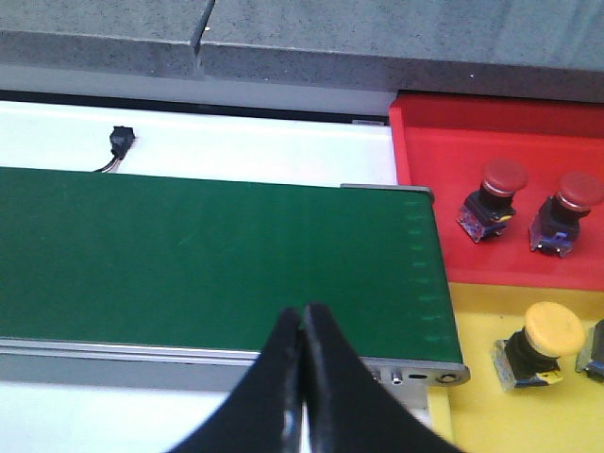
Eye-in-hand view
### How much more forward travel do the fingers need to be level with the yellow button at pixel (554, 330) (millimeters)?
160 millimeters

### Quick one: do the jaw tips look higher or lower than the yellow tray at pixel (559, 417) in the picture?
Higher

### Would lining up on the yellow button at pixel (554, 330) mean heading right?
Yes

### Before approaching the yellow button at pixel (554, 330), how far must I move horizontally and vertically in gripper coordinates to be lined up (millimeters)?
Right by 160 millimeters; down by 104 millimeters

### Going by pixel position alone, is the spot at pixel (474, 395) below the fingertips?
Yes

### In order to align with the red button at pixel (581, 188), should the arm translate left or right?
Right

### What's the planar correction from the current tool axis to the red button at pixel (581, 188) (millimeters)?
Right by 227 millimeters; down by 43 millimeters

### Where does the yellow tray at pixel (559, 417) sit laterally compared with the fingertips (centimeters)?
Right by 18.5 centimeters

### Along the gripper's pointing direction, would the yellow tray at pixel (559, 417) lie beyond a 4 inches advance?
Yes

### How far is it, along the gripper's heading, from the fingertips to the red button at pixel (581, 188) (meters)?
0.273 meters

